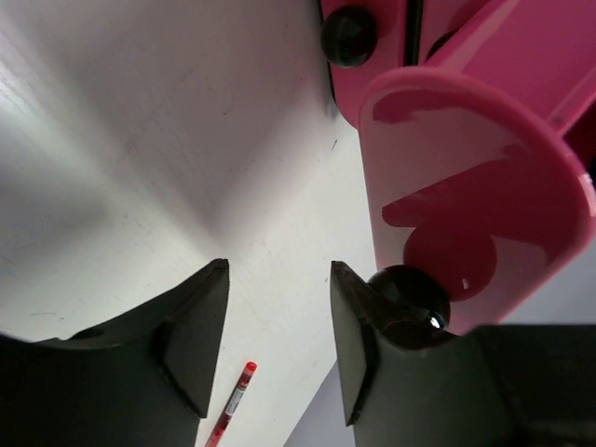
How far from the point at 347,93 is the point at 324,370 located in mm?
610

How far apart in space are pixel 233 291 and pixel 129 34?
19.4 centimetres

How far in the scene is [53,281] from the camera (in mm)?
155

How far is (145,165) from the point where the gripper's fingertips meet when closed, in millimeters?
78

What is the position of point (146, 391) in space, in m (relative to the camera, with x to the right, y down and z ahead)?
(-0.027, 0.031, 0.068)

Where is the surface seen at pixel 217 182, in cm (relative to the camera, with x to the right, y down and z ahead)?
(-4.3, -2.6, 21.4)

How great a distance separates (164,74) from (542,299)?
2.320ft

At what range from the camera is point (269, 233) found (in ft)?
0.959

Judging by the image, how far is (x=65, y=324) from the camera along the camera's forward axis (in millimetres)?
169

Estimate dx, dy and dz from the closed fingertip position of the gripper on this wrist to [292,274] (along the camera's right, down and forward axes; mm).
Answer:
(7, 31, 220)

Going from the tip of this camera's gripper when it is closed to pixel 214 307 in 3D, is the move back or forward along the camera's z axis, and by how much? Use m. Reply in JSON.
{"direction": "back", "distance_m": 0.026}

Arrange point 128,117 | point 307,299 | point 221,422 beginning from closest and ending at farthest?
point 128,117
point 221,422
point 307,299

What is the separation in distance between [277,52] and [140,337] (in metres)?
0.183

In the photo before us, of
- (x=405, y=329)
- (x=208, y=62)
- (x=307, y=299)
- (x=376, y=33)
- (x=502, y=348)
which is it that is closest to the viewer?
(x=502, y=348)

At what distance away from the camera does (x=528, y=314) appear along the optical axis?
0.686m

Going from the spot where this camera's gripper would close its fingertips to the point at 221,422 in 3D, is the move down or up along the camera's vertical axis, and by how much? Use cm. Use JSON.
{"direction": "down", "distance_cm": 18.8}

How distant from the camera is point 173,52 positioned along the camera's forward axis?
0.505ft

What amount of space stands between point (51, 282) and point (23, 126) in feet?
0.222

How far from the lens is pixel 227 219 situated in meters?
0.238

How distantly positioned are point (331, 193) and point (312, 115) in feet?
0.360

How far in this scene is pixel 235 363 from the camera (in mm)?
351

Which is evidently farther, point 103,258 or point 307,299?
point 307,299

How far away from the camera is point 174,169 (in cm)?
18.3

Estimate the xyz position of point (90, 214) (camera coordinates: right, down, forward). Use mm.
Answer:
(-86, -5, 155)

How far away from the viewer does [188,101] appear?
17.1 centimetres

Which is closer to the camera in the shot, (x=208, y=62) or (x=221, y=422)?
(x=208, y=62)

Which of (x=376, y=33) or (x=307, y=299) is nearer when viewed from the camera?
(x=376, y=33)
